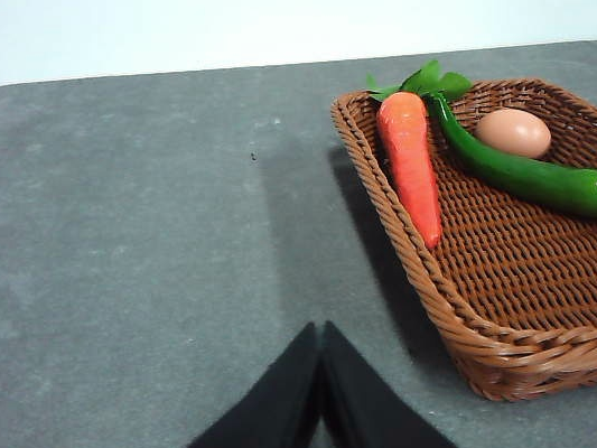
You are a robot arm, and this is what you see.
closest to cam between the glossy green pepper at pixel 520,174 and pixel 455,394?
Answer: pixel 455,394
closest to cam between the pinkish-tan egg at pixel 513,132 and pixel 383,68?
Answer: the pinkish-tan egg at pixel 513,132
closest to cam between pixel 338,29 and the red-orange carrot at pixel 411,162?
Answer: the red-orange carrot at pixel 411,162
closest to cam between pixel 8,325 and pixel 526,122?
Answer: pixel 8,325
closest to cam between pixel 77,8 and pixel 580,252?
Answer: pixel 580,252
